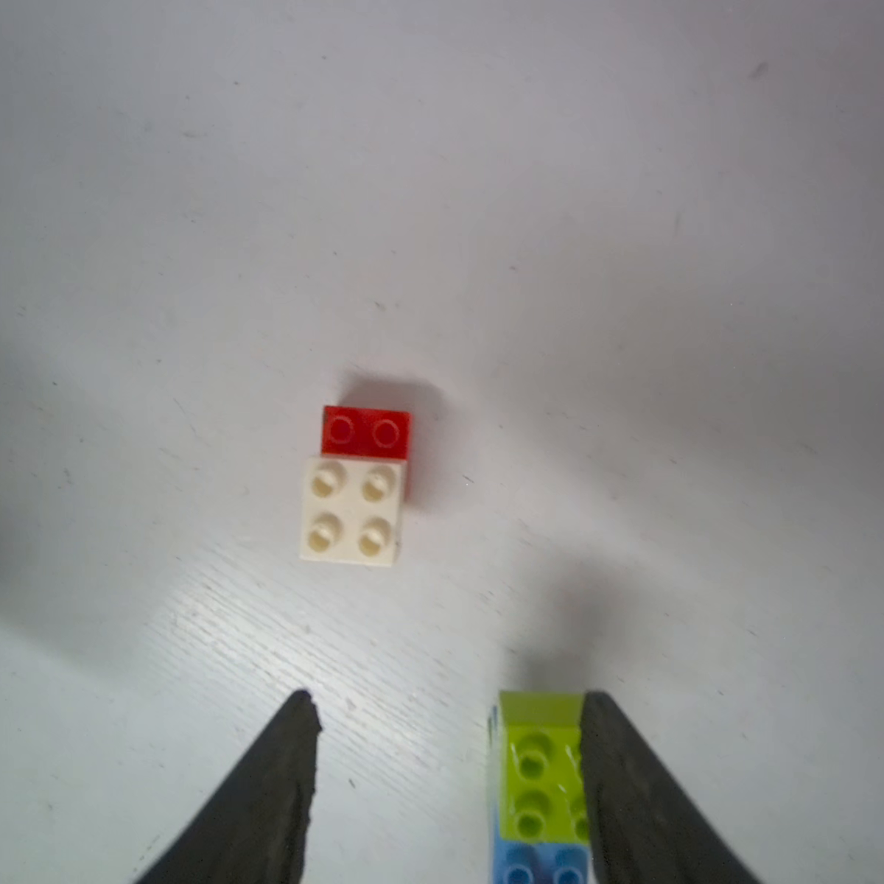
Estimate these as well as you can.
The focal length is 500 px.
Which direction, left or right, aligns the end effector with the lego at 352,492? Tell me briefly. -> Looks like left.
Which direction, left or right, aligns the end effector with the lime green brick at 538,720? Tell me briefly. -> Looks like right.
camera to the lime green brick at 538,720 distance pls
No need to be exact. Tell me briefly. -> About 6 inches.
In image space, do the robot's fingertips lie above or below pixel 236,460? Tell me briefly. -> In the image, the robot's fingertips are below pixel 236,460.
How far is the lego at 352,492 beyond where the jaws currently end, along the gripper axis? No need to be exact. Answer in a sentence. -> It's 3 inches.
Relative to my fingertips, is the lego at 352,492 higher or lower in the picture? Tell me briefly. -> In the picture, the lego at 352,492 appears higher than the fingertips.
